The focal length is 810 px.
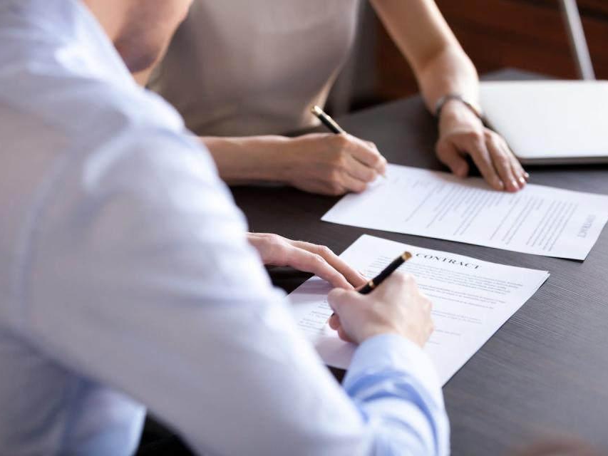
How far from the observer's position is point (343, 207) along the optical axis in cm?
125

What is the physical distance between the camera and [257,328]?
590 millimetres

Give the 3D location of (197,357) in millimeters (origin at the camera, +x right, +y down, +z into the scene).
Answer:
(-76, 92, 573)

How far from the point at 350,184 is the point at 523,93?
20.7 inches

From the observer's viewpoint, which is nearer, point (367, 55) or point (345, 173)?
point (345, 173)

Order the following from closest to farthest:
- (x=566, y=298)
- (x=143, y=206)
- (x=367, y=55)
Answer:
(x=143, y=206)
(x=566, y=298)
(x=367, y=55)

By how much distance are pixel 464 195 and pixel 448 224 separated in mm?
120

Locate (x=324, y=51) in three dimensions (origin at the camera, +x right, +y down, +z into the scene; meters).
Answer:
(0.05, -0.39, 1.78)

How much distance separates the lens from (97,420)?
704 millimetres

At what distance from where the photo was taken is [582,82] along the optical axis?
1.67 meters

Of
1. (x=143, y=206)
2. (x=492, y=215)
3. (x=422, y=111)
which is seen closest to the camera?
(x=143, y=206)

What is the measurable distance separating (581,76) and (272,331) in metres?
1.72

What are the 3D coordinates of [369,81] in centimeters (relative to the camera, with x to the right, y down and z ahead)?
(34, -76, 420)

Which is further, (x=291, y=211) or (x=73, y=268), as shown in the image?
(x=291, y=211)

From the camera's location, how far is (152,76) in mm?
1774

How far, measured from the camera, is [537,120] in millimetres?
1484

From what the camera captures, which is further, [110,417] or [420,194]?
[420,194]

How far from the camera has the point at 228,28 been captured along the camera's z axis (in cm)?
165

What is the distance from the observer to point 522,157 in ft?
4.48

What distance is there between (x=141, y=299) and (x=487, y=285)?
1.90 feet

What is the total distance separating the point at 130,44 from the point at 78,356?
16.2 inches

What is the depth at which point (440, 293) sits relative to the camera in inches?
39.5

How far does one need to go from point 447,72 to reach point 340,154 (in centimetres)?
46
